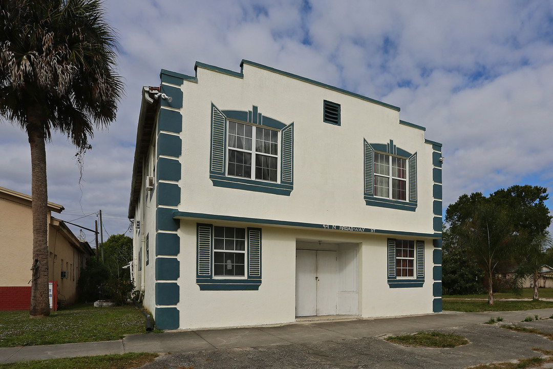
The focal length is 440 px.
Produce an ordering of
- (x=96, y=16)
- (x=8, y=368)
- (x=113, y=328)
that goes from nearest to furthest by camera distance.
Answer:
1. (x=8, y=368)
2. (x=113, y=328)
3. (x=96, y=16)

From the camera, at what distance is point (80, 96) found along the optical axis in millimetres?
13758

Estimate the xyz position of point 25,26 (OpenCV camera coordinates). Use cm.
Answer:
(-693, -434, 1207)

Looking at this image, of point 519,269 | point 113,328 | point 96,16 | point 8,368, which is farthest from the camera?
point 519,269

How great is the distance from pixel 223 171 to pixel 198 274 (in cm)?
283

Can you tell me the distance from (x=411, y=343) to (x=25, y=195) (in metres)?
14.8

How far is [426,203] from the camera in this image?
659 inches

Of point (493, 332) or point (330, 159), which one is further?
point (330, 159)

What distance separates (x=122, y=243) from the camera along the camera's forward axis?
68750 millimetres

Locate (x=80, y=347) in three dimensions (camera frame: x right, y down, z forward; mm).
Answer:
(-3842, 3181, 8562)

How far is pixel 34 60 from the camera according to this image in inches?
468

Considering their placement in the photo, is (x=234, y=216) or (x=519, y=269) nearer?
(x=234, y=216)

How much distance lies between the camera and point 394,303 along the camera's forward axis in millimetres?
15188

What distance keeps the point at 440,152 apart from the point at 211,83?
999 cm

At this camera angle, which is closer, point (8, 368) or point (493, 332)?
point (8, 368)

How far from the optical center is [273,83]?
13266 mm

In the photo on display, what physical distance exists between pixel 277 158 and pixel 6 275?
11255mm

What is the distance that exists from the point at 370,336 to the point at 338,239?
408 cm

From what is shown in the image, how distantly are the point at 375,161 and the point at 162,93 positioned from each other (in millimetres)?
7811

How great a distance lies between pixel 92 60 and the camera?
42.2 ft

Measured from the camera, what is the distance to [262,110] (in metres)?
12.9

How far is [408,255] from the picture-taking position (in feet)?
52.9

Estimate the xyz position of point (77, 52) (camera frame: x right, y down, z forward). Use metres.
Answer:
(-5.67, -3.77, 12.48)
